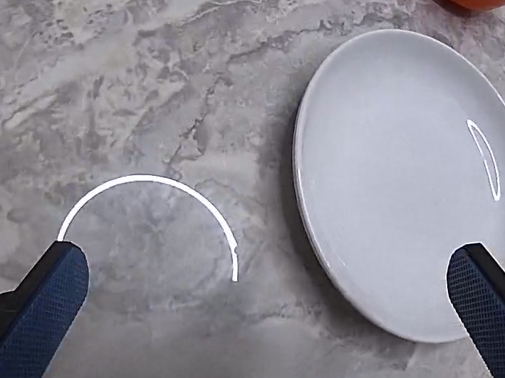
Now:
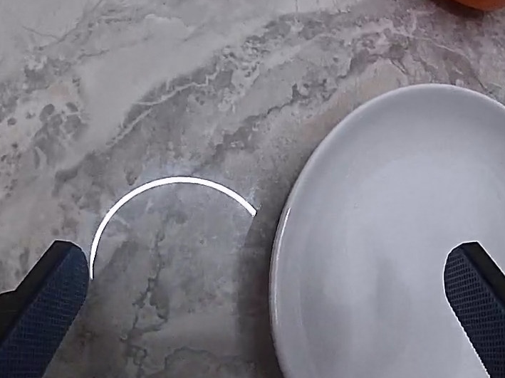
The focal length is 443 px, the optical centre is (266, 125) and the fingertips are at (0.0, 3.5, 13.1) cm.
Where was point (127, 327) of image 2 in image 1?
[170, 152]
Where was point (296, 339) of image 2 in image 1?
[311, 193]
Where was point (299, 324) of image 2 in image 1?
[313, 182]
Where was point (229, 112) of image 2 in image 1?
[273, 24]
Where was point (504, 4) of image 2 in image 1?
[486, 7]
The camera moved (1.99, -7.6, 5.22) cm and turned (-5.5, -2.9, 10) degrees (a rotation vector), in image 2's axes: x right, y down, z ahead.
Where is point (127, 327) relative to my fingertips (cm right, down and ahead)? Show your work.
Same point in image 1: (170, 152)
Lens distortion: too large to triangulate
Estimated depth ≈ 14.8 cm
Right of the camera ≈ -5.2 cm
Down from the camera ≈ 7.6 cm
From the fingertips = (right, down, depth) − fingertips = (-5.2, 7.6, 14.8) − (0.0, 3.5, 13.1) = (-5.2, 4.1, 1.7) cm
If I closed now, would that point be between the fingertips? no
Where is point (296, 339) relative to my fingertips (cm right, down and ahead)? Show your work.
Same point in image 1: (311, 193)
Lens distortion: too large to triangulate
Estimated depth ≈ 15.1 cm
Right of the camera ≈ 1.1 cm
Down from the camera ≈ 8.0 cm
From the fingertips = (right, down, depth) − fingertips = (1.1, 8.0, 15.1) − (0.0, 3.5, 13.1) = (1.1, 4.5, 2.0) cm
If I closed now, would that point be between the fingertips? no
